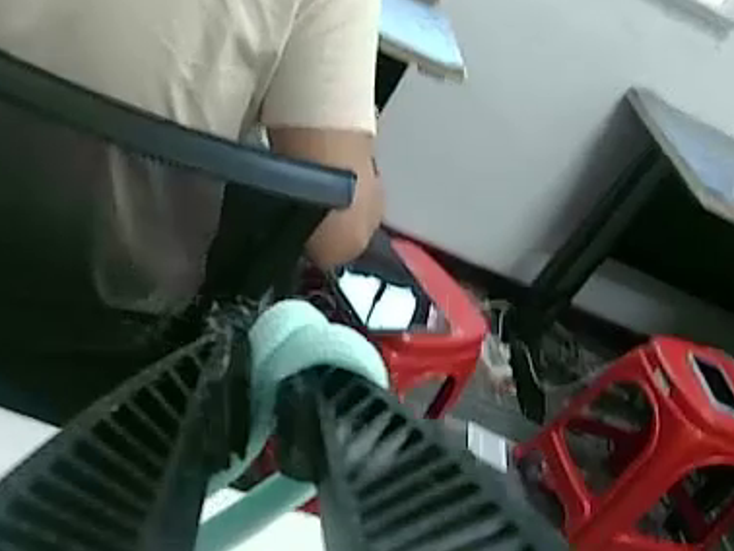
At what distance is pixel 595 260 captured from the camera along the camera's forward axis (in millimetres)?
2415

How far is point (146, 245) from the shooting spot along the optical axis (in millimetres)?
696

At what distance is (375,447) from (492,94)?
90.08 inches

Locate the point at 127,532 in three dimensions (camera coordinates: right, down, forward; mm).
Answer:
(-26, 27, 94)

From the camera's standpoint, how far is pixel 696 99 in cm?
233.4

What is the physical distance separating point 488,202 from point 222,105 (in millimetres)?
1814

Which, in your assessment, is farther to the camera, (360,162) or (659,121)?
(659,121)

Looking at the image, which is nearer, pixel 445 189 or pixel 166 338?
pixel 166 338

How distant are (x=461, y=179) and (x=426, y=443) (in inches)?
93.91

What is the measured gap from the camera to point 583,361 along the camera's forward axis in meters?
2.603

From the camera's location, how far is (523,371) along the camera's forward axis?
242.1cm

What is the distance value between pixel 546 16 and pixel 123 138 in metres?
1.862

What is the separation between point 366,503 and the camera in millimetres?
101

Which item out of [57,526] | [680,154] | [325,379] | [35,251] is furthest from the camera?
[680,154]

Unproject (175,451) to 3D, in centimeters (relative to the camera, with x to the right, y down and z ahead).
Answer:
(-2.3, 2.1, 10.7)

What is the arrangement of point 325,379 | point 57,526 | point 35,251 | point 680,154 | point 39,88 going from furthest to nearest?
point 680,154, point 35,251, point 39,88, point 325,379, point 57,526

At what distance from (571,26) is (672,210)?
550 mm

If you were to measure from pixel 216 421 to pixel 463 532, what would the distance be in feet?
0.133

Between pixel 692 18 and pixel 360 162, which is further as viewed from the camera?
pixel 692 18

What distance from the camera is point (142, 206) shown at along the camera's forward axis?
674 millimetres

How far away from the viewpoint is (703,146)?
89.14 inches

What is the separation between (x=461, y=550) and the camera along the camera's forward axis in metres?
0.094

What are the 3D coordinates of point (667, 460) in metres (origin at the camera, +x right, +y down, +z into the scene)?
(0.642, 0.396, 1.969)
